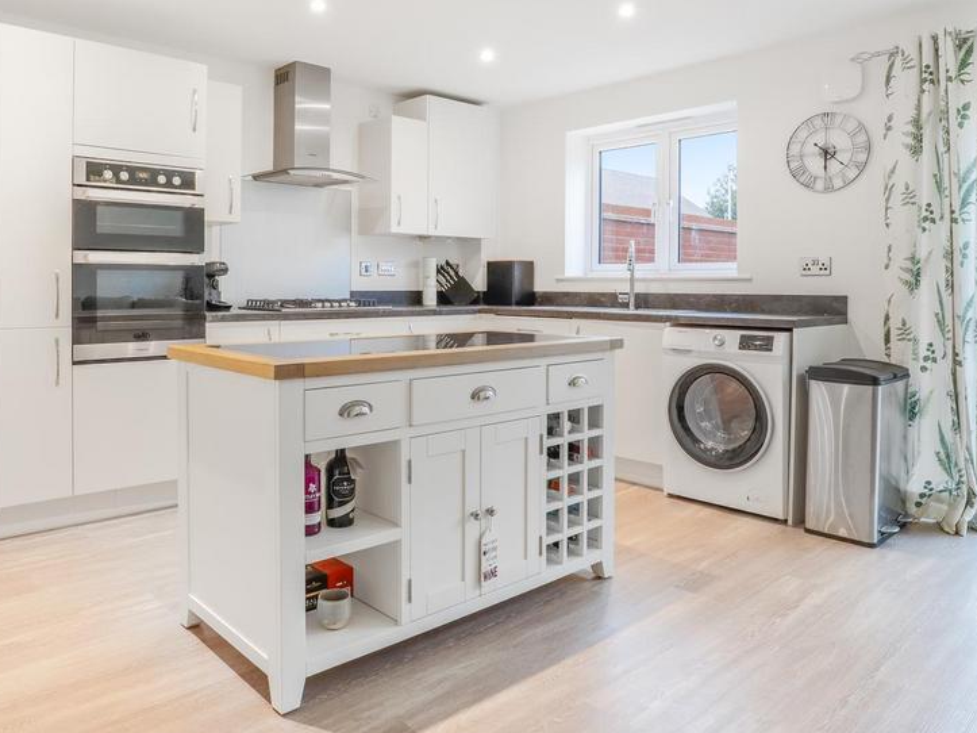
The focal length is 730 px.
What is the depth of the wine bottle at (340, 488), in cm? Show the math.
Endpoints: (341, 448), (340, 528)
Physical span ≈ 22.0 cm
Apparent span = √((341 − 340)² + (528 − 448)²) = 80 px
Distance = focal length × physical span ÷ apparent span = 730 × 22.0 ÷ 80 = 200.8 cm
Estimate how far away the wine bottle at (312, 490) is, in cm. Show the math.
Endpoints: (310, 454), (310, 536)
Physical span ≈ 21.2 cm
Apparent span = 536 − 454 = 82 px
Distance = focal length × physical span ÷ apparent span = 730 × 21.2 ÷ 82 = 188.7 cm
